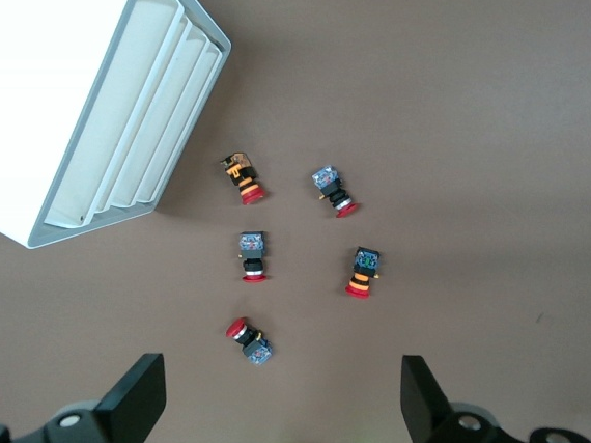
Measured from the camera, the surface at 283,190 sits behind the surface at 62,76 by 29.2 cm.
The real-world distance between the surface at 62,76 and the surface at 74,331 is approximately 50.4 cm.
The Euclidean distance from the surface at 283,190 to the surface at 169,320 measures 29.2 cm.
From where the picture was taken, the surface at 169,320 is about 67.9 cm away.
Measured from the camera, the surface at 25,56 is 34.2 cm away.
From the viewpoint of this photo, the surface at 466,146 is 60.5 cm away.
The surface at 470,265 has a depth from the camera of 63.2 cm.
